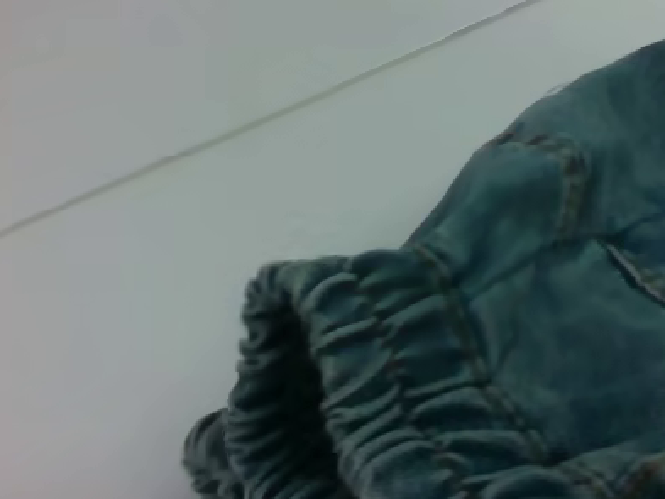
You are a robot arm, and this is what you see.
### I'm wondering how far the spot at pixel (259, 241) is from the spot at pixel (90, 153). Give it in millimetres. Roughly is fine. Answer in JSON.
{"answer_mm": 93}

### Taking depth into account, what's the distance between the spot at pixel (83, 430) and the spot at pixel (122, 423), in millimetres? Roughly is fine. Answer in JSON.
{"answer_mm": 11}

### I need the actual distance from the spot at pixel (185, 132) to the spot at pixel (329, 203), not the on-screen one. Give it in millimetres. Roughly is fine. Answer in JSON.
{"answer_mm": 78}

### From this vantage point, how far off is the spot at pixel (259, 241), in millimetres? Roughly is fine. Answer in JSON.
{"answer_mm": 347}

### please estimate depth for the spot at pixel (329, 203)
Give it in millimetres. Roughly is fine. Answer in JSON.
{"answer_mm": 361}

### If I'm looking through this camera, how far away is the spot at pixel (164, 107), in millimetres? Roughly is fine. Answer in JSON.
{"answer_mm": 422}

